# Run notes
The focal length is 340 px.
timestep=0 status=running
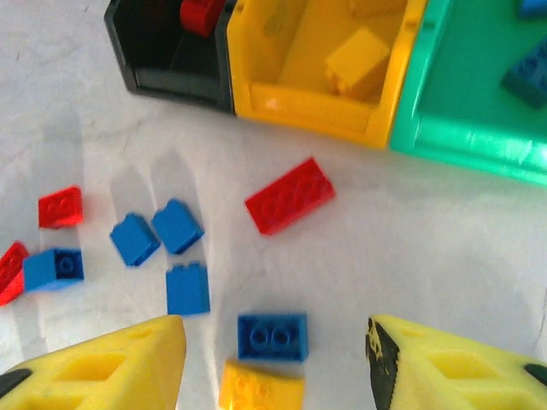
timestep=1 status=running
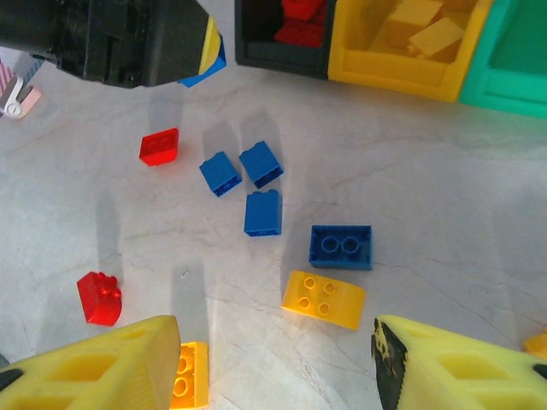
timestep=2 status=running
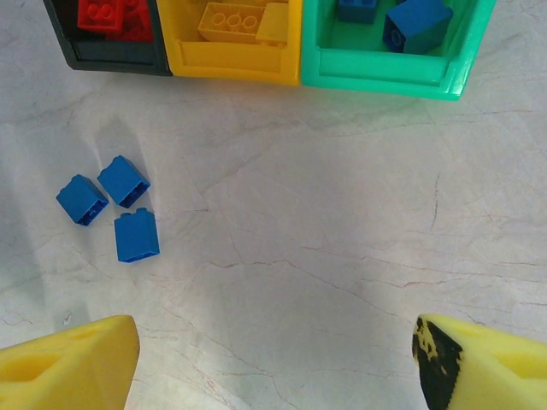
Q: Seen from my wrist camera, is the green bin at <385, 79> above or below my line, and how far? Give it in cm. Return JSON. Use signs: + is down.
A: {"down_cm": -4.7}
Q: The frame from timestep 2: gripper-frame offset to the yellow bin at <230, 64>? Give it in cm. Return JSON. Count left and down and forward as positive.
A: {"left_cm": 3.6, "down_cm": -5.5, "forward_cm": 23.9}
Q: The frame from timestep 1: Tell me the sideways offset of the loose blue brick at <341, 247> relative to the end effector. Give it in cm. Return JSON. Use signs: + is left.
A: {"left_cm": -5.6}
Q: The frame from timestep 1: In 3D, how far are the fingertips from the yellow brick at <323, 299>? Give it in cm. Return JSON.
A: {"value_cm": 17.1}
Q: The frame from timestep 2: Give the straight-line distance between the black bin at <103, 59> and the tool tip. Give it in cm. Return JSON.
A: {"value_cm": 33.6}
